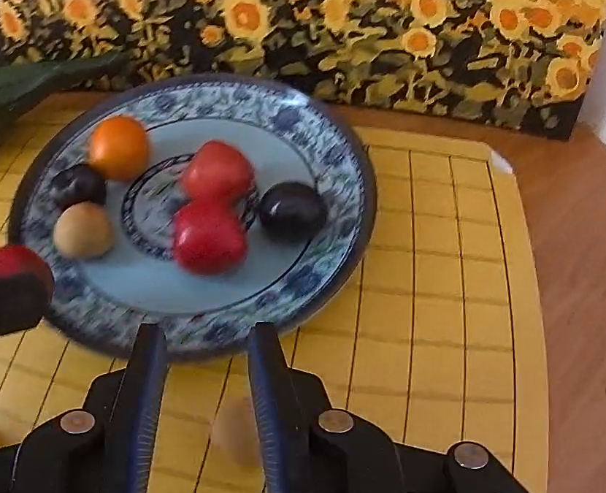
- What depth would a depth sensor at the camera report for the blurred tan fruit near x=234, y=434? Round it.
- approx. 0.15 m
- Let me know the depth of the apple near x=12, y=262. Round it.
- approx. 0.13 m
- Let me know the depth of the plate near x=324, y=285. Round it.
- approx. 0.17 m
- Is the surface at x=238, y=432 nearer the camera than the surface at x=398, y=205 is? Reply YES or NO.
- YES
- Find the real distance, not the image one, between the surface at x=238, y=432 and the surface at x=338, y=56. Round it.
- approx. 0.21 m
